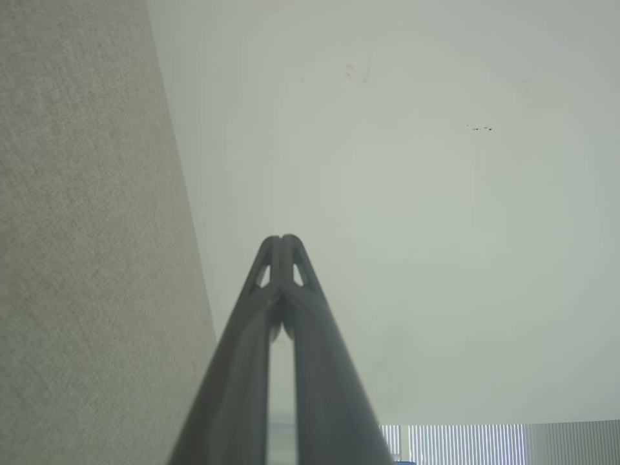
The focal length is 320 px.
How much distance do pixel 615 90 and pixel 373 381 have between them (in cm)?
96.5

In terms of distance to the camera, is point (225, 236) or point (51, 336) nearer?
point (51, 336)

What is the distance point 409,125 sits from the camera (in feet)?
1.899

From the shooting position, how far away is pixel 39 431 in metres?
0.164

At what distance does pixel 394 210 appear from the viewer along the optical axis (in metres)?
0.686

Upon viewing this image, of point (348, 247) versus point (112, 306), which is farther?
point (348, 247)

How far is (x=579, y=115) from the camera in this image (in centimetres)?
58.7

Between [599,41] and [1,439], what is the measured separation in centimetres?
85.1

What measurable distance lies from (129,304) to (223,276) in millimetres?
518

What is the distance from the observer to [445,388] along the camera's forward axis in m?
0.978

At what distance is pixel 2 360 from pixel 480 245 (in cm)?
82.6

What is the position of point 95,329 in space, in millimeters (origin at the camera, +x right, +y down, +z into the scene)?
(-149, 68, 208)

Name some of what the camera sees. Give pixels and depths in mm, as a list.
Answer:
- wall [462, 225]: 721 mm

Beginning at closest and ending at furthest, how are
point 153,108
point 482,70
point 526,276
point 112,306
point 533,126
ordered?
point 112,306 < point 153,108 < point 482,70 < point 533,126 < point 526,276

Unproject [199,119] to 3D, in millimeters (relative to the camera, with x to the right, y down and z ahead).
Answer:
(-196, -201, 540)

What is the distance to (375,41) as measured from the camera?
0.493 metres

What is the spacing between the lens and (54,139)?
168mm

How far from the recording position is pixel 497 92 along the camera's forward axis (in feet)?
1.817
